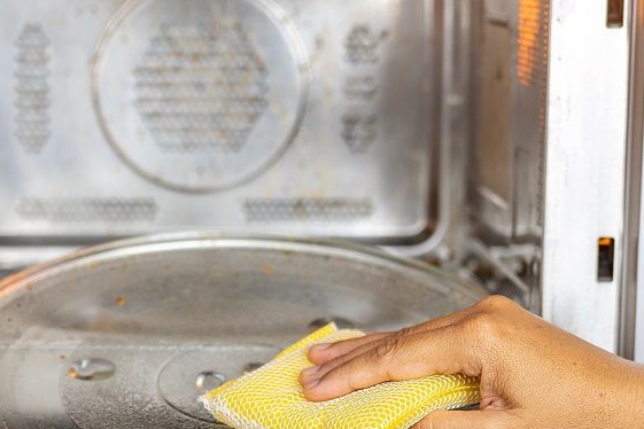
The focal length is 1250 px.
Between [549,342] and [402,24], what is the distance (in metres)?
0.42

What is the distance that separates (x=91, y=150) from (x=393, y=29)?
277 mm

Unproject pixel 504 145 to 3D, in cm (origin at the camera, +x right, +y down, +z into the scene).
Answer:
(14, -5, 98)

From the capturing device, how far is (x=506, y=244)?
3.19 ft

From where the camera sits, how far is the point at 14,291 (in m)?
0.87

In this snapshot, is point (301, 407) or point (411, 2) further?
point (411, 2)

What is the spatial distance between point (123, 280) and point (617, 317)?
348mm

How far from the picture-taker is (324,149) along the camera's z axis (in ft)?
3.53

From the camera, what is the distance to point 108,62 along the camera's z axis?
1.03 m

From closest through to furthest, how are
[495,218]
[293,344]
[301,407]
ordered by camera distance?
[301,407]
[293,344]
[495,218]

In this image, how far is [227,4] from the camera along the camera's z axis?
104cm

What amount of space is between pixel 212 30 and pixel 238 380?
15.6 inches

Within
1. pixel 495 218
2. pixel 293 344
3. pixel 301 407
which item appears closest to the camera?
pixel 301 407

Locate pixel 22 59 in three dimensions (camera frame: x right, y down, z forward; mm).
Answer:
(-251, -131, 1030)

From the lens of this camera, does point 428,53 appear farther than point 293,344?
Yes

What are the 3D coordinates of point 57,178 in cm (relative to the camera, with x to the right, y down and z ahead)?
(-22, -3, 105)

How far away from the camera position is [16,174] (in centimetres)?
104

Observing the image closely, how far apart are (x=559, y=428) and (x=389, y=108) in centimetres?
43

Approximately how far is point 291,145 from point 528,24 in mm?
253

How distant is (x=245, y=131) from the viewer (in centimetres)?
106

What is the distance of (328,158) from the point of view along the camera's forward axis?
1.08 meters

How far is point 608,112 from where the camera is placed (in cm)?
84
